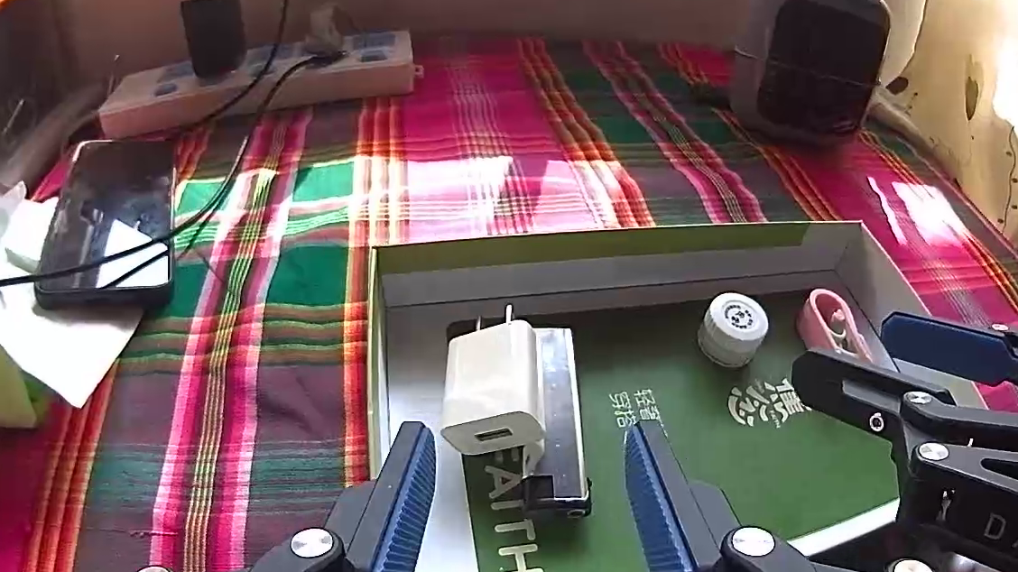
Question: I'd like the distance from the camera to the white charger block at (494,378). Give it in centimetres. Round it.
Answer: It's 18 centimetres away.

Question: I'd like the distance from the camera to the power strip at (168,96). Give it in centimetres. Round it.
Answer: It's 33 centimetres away.

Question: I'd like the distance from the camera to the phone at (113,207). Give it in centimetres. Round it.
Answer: It's 24 centimetres away.

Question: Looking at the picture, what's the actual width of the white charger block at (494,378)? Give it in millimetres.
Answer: My estimate is 33 millimetres.

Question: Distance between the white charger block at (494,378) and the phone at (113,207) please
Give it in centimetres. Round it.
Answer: Close to 24 centimetres.

